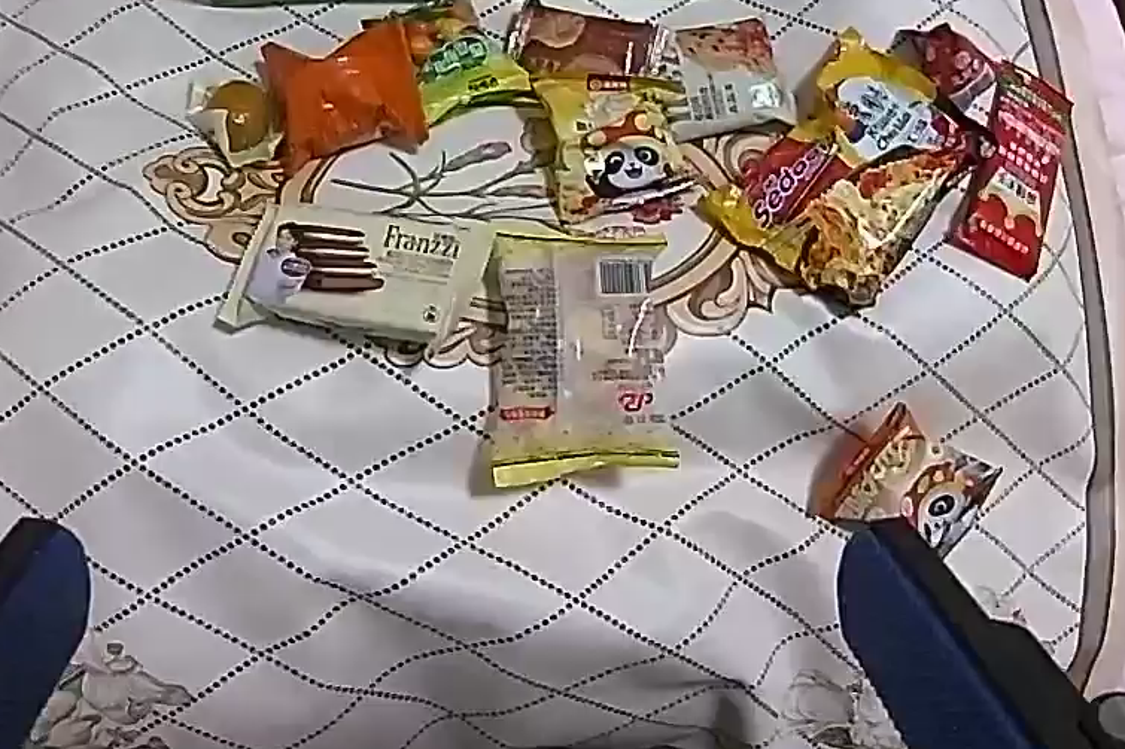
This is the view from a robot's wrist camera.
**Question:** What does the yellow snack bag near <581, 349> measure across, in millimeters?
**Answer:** Approximately 79 mm.

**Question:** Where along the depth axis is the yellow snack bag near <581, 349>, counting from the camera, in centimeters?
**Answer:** Roughly 41.7 cm.

